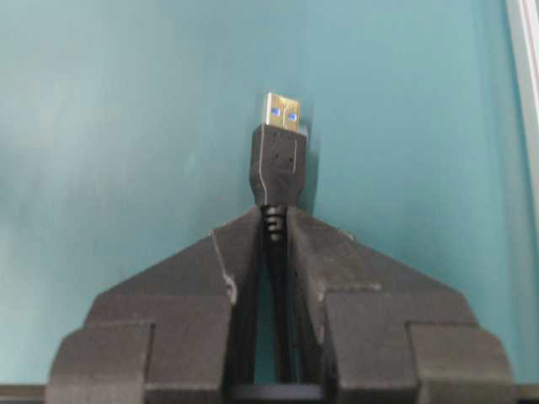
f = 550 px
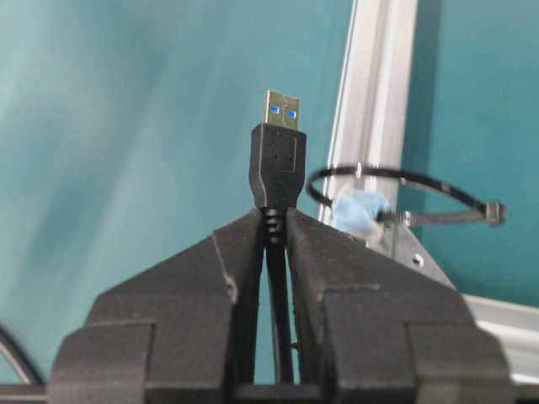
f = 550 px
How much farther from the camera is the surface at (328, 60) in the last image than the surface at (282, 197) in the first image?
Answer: 0.126 metres
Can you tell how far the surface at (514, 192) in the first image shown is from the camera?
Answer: 0.168 metres
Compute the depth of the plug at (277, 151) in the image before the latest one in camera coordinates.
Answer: 0.164 metres
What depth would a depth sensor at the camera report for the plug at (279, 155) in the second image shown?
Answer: 0.165 metres
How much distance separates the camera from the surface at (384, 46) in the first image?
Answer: 0.185 metres
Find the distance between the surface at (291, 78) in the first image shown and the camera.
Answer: 0.173 metres
